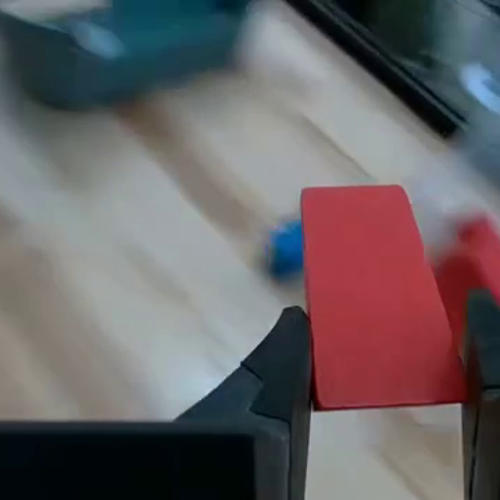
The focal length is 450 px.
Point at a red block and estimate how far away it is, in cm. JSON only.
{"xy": [388, 363], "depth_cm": 8.8}
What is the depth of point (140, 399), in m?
0.24
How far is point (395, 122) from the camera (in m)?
0.40
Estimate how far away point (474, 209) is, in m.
0.35
